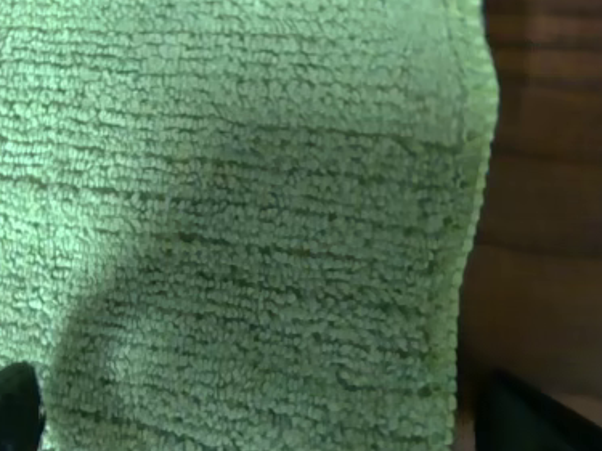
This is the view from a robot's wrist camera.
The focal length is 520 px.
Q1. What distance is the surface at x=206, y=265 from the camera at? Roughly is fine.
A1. 10 cm.

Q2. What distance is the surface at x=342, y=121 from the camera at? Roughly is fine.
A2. 10 cm.

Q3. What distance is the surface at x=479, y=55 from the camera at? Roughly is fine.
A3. 10 cm.

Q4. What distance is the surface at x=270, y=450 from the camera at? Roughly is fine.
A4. 10 cm.

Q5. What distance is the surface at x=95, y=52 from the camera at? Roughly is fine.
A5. 10 cm.

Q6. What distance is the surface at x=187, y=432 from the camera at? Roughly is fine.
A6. 11 cm.

